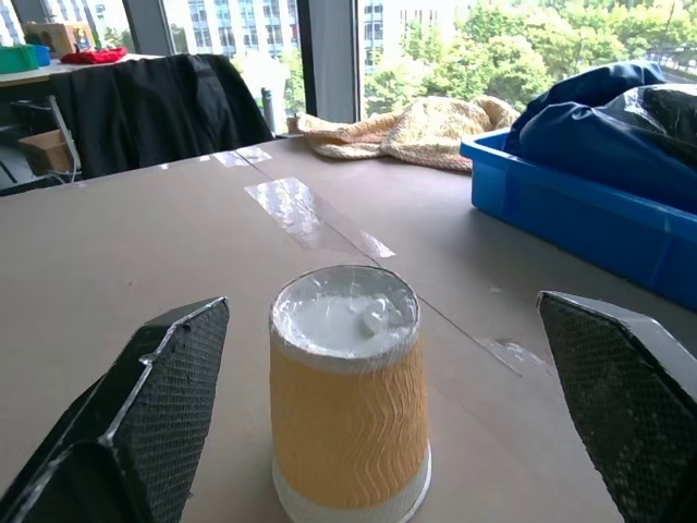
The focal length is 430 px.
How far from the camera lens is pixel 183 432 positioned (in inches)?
2.93

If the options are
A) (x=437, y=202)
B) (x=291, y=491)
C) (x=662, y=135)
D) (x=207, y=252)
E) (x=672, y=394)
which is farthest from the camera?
(x=437, y=202)

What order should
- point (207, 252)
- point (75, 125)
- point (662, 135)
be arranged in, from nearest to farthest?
point (662, 135)
point (207, 252)
point (75, 125)

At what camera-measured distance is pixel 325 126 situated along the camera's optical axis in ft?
1.969

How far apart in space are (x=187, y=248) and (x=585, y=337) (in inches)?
12.98

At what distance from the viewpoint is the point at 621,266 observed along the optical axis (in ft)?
0.944

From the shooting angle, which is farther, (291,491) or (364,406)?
(291,491)

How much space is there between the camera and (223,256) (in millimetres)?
346

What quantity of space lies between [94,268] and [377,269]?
27.5 cm

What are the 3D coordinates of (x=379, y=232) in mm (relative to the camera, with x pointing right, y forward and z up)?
(32, 370, 25)

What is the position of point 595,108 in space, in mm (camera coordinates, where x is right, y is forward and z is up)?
(177, 299, 108)

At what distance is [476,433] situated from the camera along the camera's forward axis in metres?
0.194

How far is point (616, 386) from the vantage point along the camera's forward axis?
7.2cm

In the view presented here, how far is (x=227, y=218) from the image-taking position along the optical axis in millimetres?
409

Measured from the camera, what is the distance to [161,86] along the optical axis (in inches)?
39.88

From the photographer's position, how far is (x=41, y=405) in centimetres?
22.4

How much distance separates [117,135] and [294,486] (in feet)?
3.439

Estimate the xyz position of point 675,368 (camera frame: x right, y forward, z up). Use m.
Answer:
(0.049, 0.062, -0.016)

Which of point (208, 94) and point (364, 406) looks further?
point (208, 94)

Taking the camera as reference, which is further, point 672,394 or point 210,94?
point 210,94

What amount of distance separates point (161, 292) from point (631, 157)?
330 mm

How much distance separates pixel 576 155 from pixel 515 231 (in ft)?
0.273
